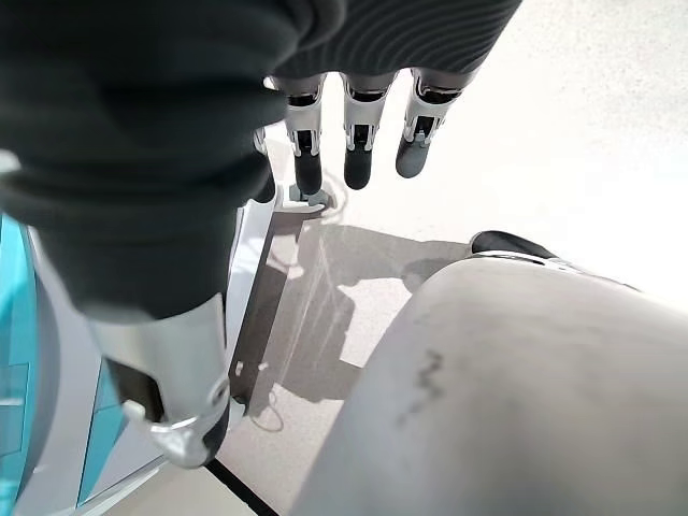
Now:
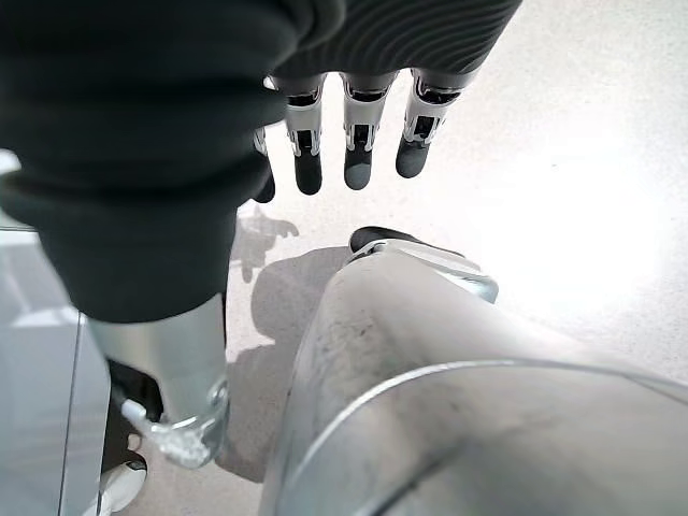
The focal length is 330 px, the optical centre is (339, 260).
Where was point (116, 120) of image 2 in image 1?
on the gripper
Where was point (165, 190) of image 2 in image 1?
on the gripper
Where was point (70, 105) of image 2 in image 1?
on the gripper
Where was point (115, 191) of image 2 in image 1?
on the gripper
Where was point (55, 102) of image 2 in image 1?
on the gripper
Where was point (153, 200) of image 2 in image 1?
on the gripper
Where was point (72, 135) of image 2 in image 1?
on the gripper
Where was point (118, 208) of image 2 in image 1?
on the gripper
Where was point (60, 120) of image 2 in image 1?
on the gripper
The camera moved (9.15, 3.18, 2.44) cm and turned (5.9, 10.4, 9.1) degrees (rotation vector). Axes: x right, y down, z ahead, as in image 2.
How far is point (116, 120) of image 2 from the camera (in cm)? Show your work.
Match in image 1: it moves with the camera, so can't triangulate
Estimated depth: about 4.3 cm
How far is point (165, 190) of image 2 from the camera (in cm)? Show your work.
Match in image 1: it moves with the camera, so can't triangulate
Estimated depth: about 5.0 cm
